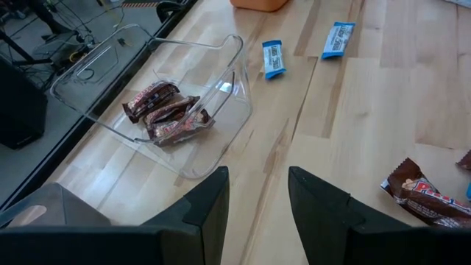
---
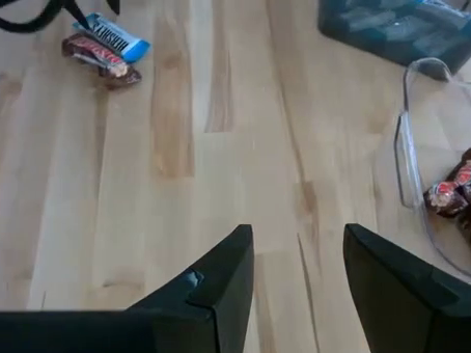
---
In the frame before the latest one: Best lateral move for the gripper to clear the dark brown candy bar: left.
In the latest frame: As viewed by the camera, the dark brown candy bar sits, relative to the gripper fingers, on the left.
